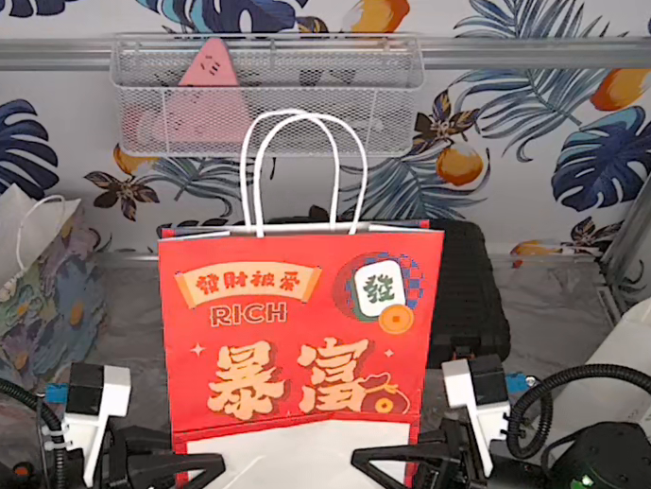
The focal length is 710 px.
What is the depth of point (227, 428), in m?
0.576
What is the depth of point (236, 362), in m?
0.560
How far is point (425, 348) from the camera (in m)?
0.561
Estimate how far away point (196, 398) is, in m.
0.566
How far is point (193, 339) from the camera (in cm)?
54.3
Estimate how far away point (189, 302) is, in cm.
53.0
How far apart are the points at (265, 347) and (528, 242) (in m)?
0.874
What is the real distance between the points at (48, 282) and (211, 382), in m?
0.444
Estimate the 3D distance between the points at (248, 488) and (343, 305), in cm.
18.3
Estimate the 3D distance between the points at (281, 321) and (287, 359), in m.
0.038
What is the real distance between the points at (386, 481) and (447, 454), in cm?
6.3
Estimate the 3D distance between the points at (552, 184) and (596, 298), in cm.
21.4
